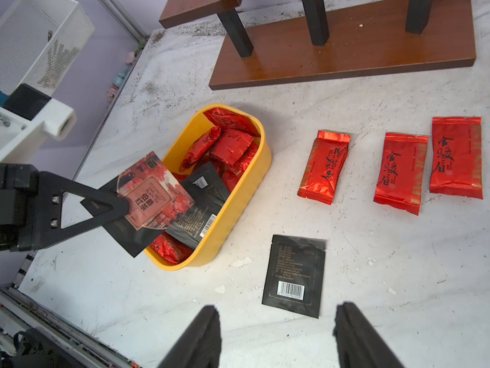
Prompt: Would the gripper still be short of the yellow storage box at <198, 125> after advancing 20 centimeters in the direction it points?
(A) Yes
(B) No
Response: A

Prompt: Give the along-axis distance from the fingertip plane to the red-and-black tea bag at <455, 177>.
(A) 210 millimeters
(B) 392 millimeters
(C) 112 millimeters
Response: A

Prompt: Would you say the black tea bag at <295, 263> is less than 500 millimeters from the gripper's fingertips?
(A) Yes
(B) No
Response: A

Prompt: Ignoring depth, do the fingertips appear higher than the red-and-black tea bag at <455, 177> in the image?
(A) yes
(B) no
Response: B

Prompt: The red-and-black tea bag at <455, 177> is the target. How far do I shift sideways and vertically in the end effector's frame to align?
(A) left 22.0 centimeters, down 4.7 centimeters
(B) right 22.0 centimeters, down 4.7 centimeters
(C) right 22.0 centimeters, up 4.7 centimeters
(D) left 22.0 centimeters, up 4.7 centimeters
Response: B

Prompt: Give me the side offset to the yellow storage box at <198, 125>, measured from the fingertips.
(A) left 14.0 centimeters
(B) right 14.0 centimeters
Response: A

